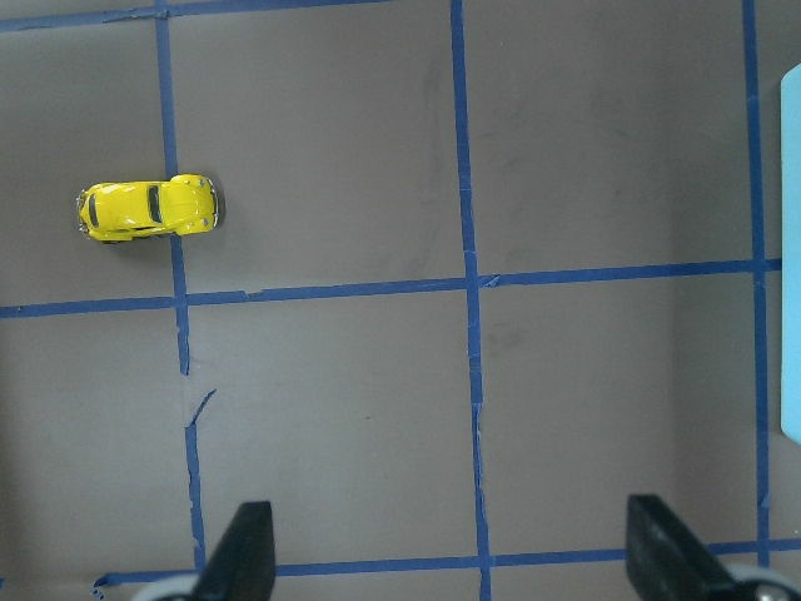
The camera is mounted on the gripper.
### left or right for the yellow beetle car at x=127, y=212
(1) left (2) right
(1)

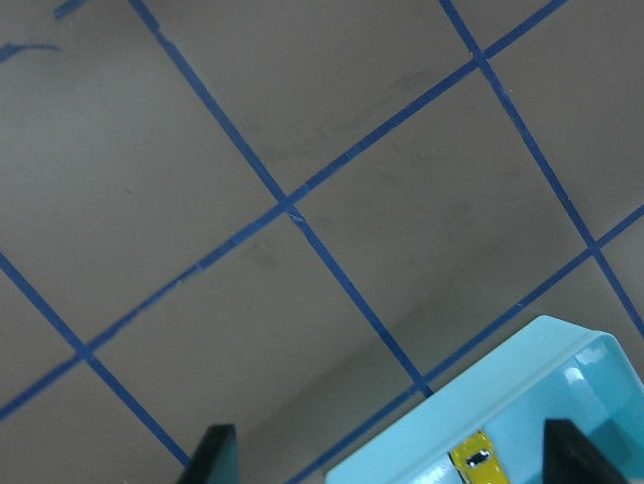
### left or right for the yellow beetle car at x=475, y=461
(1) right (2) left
(1)

